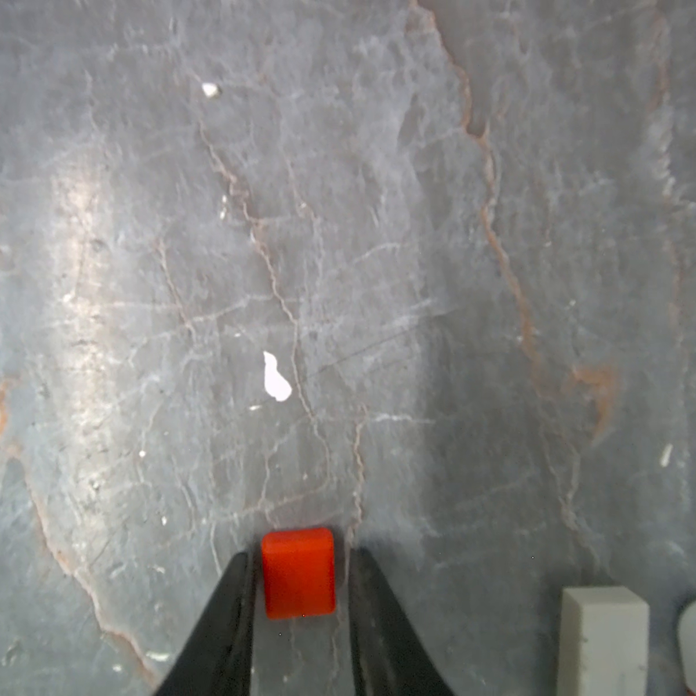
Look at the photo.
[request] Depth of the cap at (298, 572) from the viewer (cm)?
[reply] 9.2 centimeters
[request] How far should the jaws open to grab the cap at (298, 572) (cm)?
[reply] 1.7 centimeters
